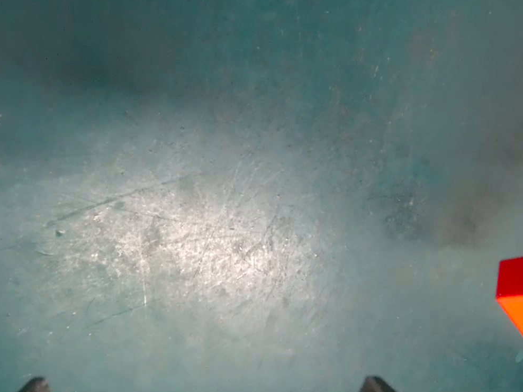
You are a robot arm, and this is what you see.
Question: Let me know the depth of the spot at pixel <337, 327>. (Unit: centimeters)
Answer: 25.0 cm.

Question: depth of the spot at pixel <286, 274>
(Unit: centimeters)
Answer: 22.0 cm.

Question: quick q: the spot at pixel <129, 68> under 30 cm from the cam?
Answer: Yes.

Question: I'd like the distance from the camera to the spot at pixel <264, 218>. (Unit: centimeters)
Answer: 20.2 cm.

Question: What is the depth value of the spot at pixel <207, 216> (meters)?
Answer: 0.188 m.

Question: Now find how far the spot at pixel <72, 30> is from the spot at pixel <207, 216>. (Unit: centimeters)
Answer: 10.2 cm.

